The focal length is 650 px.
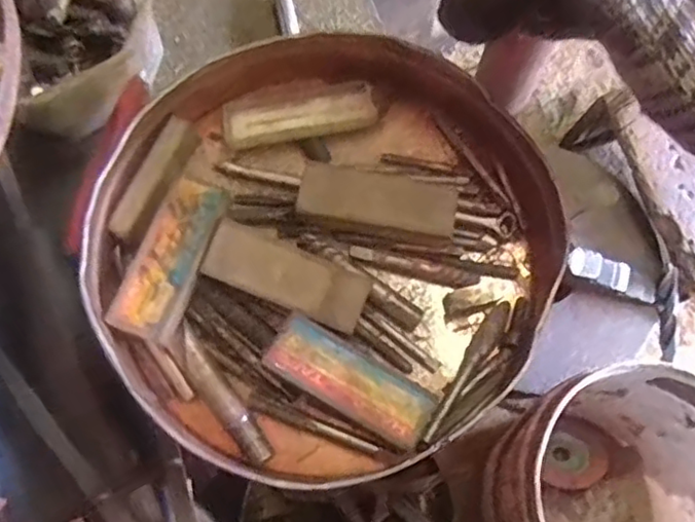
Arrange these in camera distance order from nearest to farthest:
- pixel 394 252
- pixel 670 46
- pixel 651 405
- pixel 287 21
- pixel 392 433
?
pixel 670 46 → pixel 392 433 → pixel 394 252 → pixel 287 21 → pixel 651 405

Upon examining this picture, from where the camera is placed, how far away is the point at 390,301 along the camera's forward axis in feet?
1.002

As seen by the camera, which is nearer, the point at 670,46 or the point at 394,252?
the point at 670,46

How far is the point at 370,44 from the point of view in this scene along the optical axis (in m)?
0.318

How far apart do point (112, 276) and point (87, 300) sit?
0.020 metres

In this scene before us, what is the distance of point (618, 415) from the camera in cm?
62.0

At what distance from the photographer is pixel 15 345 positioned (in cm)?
32.0

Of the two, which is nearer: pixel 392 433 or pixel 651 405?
pixel 392 433

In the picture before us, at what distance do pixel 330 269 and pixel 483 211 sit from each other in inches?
3.40

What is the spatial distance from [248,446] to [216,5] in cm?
29.4

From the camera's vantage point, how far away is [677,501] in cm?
59.2

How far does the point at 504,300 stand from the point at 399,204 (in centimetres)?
6.8

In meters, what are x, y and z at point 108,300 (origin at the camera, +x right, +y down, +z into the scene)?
(-0.105, 0.017, 0.287)

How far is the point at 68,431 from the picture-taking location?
1.030 ft

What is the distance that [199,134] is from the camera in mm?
325

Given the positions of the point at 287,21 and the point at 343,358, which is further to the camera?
the point at 287,21

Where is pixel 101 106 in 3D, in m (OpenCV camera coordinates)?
(-0.138, -0.087, 0.366)

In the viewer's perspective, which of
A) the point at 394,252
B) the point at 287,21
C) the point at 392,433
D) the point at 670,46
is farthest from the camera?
the point at 287,21

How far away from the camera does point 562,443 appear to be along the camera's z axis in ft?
2.128

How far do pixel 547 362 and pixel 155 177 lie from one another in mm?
431

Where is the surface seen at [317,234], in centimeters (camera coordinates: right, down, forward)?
(-1.5, -1.3, 32.1)

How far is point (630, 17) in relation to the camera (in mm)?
227

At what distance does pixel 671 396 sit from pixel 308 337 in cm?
38.9
